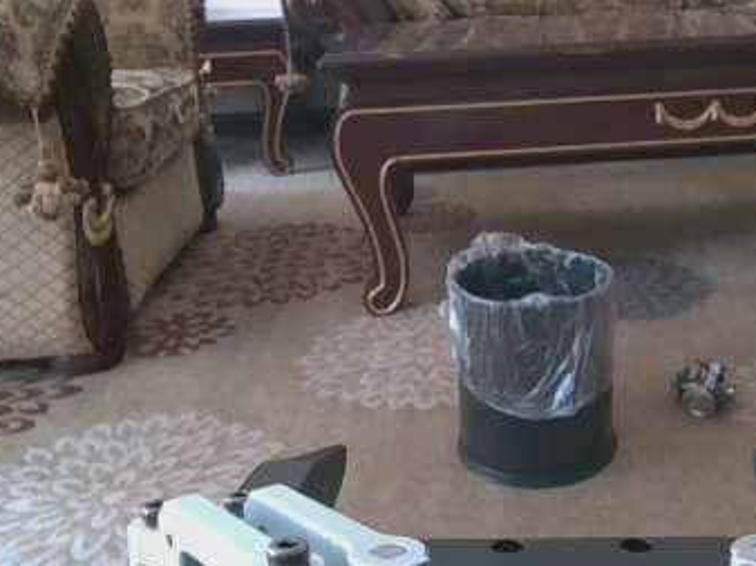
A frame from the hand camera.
Operator: How wide is the trash bin at x=531, y=305 from the gripper's point of view, in centimeters? Format: JSON
Robot: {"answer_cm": 20}
Operator: What size is the trash bin at x=531, y=305 along its longest edge, in centimeters? Format: JSON
Robot: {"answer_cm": 35}
Operator: How far does the camera sit from the trash bin at x=531, y=305, in centimeters? Format: JSON
Robot: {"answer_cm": 109}
